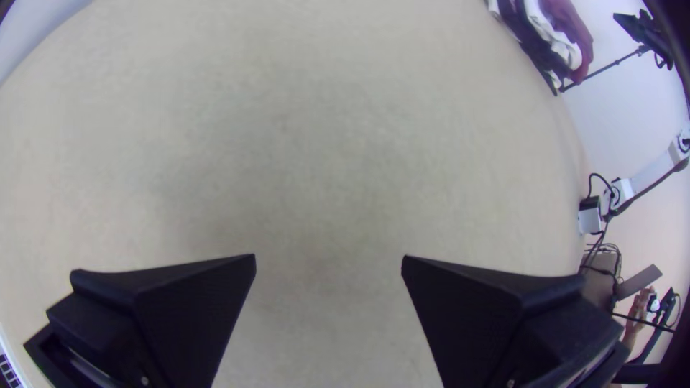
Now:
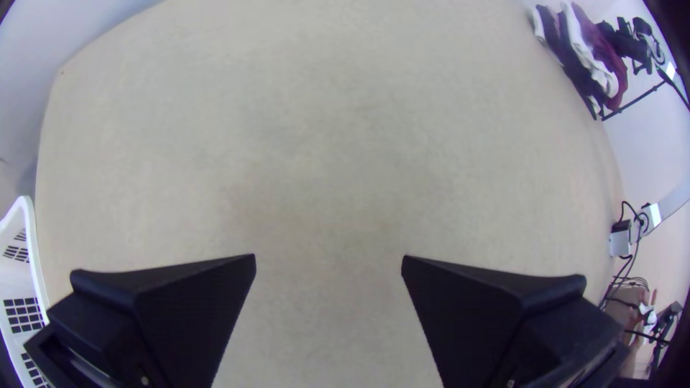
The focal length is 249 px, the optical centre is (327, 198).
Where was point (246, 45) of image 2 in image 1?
[145, 55]
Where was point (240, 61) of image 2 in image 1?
[138, 77]
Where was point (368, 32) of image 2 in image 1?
[290, 18]
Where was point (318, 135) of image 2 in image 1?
[226, 161]
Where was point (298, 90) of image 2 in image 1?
[201, 105]
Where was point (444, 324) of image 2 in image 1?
on the gripper
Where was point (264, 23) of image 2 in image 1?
[168, 24]
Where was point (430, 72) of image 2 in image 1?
[367, 58]
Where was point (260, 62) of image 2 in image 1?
[159, 75]
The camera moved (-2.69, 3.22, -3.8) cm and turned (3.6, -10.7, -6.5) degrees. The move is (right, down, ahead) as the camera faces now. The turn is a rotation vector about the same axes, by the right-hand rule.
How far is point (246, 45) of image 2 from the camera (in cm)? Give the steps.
Same point in image 1: (145, 55)
Lens distortion: too large to triangulate
Estimated depth ~ 21.5 cm
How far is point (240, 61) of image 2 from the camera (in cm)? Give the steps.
Same point in image 1: (138, 77)
Lens distortion: too large to triangulate
Estimated depth ~ 21.0 cm
